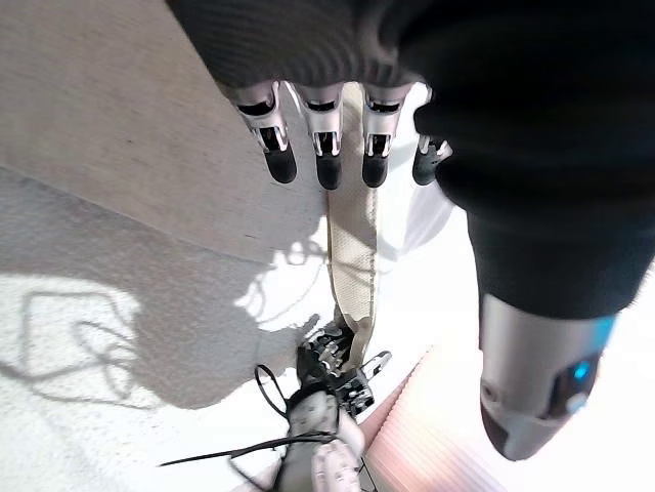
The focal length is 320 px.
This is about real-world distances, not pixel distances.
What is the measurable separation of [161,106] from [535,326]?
26.4 centimetres

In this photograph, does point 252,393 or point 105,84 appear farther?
point 252,393

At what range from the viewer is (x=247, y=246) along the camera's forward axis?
0.30m

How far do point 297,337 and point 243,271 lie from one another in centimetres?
12.5

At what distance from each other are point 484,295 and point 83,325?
12.55 inches

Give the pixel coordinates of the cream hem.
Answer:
(352,256)

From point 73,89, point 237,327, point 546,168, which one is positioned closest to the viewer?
point 546,168

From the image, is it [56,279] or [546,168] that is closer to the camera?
[546,168]

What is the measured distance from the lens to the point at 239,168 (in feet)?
0.88

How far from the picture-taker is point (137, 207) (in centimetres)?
25.2

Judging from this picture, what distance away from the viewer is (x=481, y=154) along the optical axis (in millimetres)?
57

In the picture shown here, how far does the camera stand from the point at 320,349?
15.38 inches

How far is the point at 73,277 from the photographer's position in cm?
25.2

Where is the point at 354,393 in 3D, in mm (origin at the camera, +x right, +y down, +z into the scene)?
(20, 131, 327)

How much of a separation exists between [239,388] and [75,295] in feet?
0.66

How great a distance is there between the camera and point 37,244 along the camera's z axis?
231 millimetres

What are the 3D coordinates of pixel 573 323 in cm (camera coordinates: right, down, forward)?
(4.7, 1.2, 6.3)

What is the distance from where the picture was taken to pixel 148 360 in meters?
0.31
